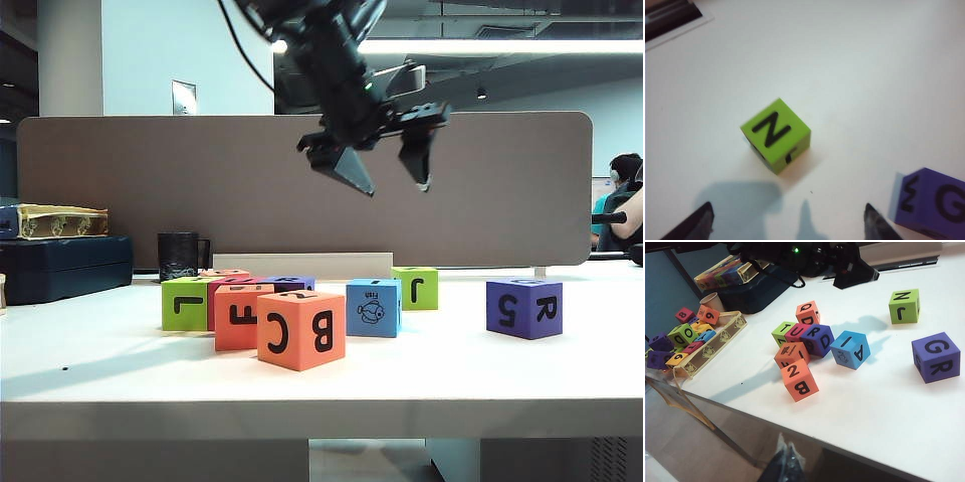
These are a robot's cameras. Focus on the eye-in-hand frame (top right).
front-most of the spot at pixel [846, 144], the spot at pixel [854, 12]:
The spot at pixel [846, 144].
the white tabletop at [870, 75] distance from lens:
307 millimetres.
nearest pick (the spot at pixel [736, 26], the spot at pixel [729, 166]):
The spot at pixel [729, 166].
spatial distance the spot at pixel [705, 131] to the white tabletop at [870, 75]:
221 millimetres.
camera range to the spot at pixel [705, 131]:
270 millimetres.
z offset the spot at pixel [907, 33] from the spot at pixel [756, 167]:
85 millimetres.
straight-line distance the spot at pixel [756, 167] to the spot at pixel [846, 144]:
107 millimetres.
